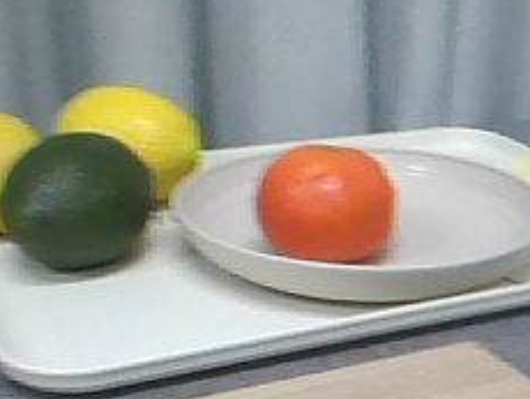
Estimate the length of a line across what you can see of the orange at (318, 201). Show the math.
Physical size ≈ 6.8 cm
Opposite edges: (257, 196), (394, 209)
Size in pixels = √((394 − 257)² + (209 − 196)²) = 138 px
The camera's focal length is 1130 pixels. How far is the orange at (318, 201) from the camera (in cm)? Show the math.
Depth = focal length × physical size / size in pixels = 1130 × 6.8 / 138 = 55.7 cm
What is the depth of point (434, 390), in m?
0.434
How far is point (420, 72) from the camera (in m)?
0.834
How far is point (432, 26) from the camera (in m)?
0.824
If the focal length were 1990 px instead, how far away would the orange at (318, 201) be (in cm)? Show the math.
Depth = focal length × physical size / size in pixels = 1990 × 6.8 / 138 = 98.1 cm
